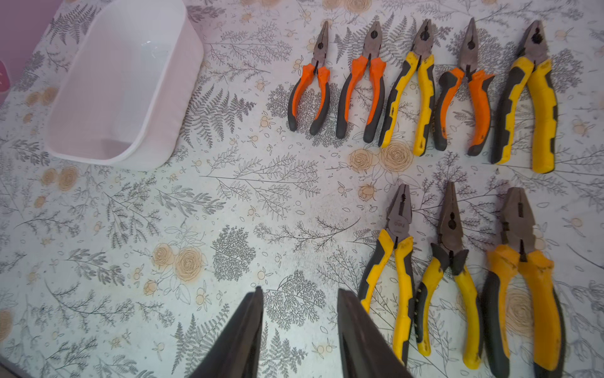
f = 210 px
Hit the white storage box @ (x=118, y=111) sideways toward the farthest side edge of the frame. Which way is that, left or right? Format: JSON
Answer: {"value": "right"}
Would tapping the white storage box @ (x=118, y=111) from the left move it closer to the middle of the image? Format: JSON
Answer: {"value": "yes"}
